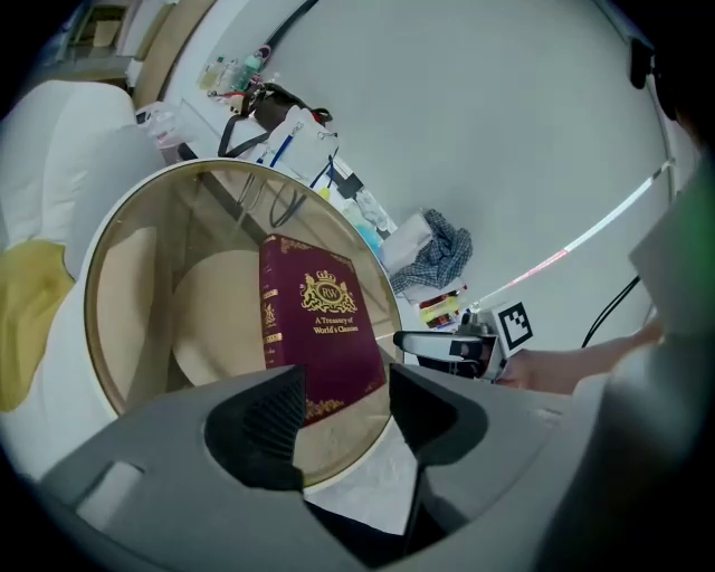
Question: Which has the lower depth value, the spot at pixel (272, 284) or the spot at pixel (492, 279)?
Answer: the spot at pixel (272, 284)

Question: Does the gap between the lens and the spot at pixel (234, 153) exceed 20 centimetres? Return a boolean.
Answer: true

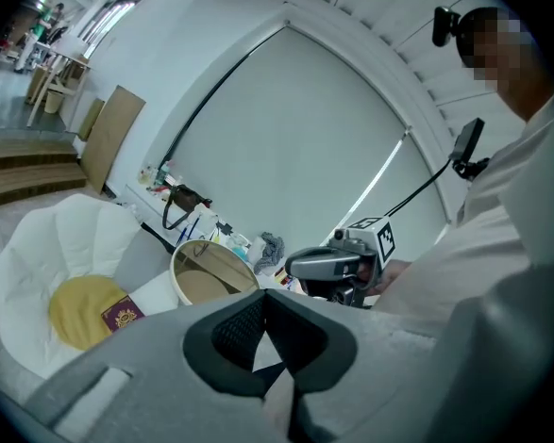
Question: Does the gap between the lens and the spot at pixel (252, 146) exceed 210 centimetres? Return a boolean.
Answer: false

